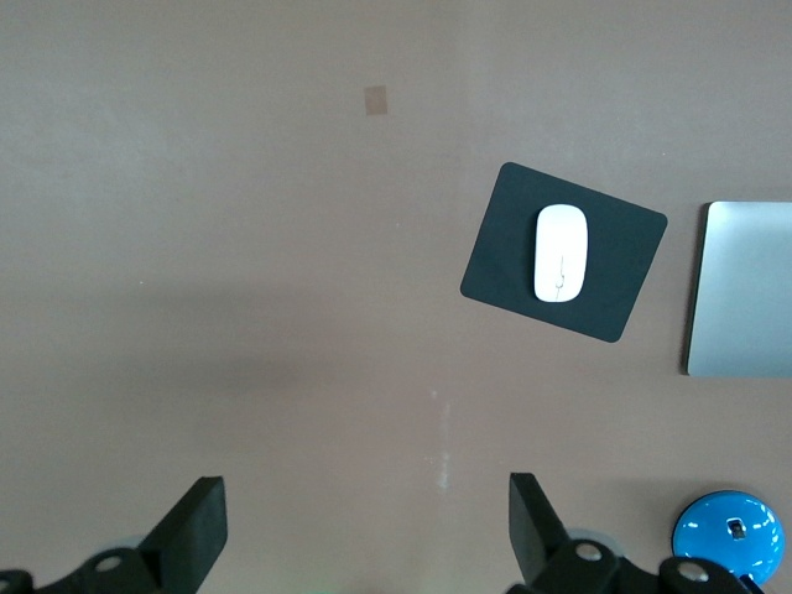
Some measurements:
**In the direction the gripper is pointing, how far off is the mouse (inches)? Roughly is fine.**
15

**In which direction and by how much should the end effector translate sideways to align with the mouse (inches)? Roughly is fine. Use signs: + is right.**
8

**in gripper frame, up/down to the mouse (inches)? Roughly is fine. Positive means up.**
4

